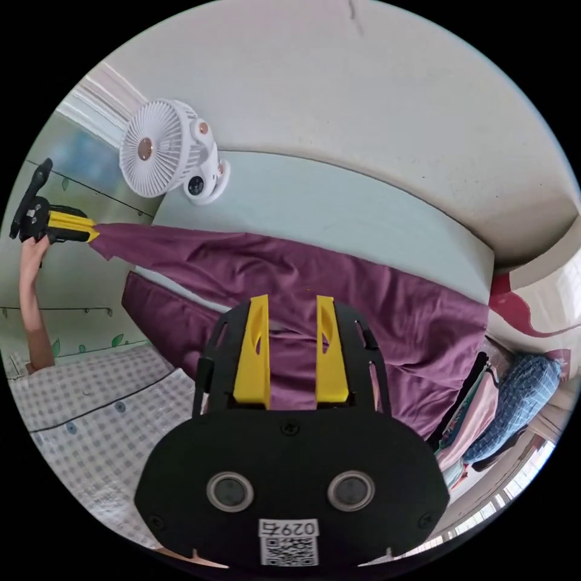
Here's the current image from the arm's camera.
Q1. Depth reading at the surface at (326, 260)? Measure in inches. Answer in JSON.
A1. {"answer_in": 13.2}

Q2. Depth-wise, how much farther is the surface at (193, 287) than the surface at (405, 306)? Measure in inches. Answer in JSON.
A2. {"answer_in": 2.9}

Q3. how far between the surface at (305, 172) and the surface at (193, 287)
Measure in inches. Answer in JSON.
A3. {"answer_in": 15.4}

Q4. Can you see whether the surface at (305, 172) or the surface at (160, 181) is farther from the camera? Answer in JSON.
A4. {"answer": "surface at (305, 172)"}

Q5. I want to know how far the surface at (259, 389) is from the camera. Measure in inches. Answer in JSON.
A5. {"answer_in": 2.4}

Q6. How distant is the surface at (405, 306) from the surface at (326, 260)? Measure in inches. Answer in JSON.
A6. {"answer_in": 7.8}

